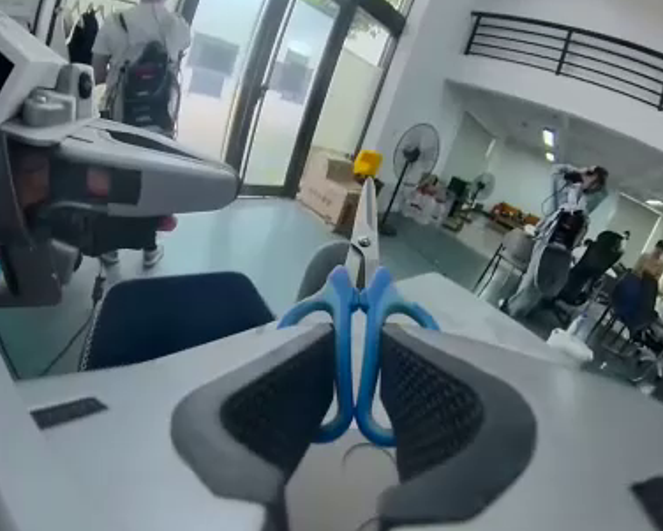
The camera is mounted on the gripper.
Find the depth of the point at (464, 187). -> 4.99 m
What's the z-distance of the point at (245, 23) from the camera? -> 1.62 m
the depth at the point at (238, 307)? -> 0.53 m
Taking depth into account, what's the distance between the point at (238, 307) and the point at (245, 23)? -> 2.42 m
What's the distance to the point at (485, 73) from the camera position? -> 2.66 m
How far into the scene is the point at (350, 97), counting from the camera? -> 2.75 m
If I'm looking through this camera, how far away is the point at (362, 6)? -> 1.93 m
